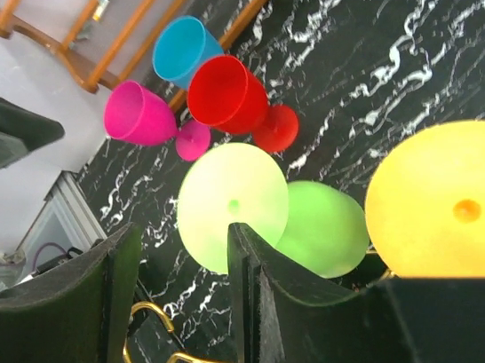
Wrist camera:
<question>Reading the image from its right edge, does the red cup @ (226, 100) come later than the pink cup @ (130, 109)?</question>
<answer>no</answer>
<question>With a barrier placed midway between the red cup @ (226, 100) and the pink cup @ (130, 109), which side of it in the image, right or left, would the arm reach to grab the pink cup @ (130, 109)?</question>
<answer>left</answer>
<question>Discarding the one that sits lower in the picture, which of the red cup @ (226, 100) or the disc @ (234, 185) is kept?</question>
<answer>the red cup</answer>
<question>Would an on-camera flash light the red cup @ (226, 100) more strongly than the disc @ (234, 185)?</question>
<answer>no</answer>
